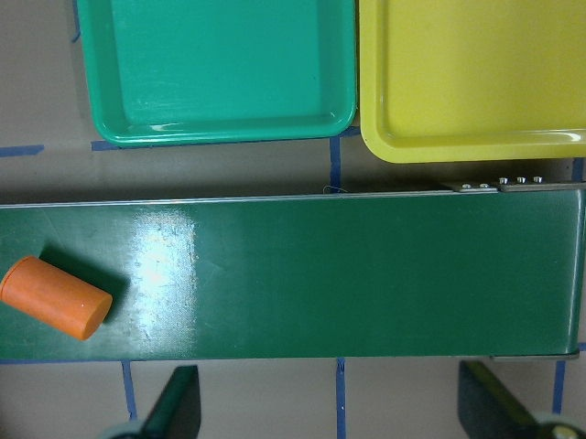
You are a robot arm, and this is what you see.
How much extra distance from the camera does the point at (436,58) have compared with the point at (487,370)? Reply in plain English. 26.5cm more distance.
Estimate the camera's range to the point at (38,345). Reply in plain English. That's 41.1cm.
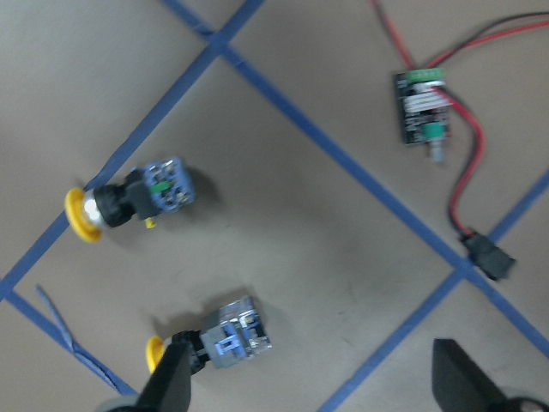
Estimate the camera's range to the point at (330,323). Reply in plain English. That's 30.2cm.
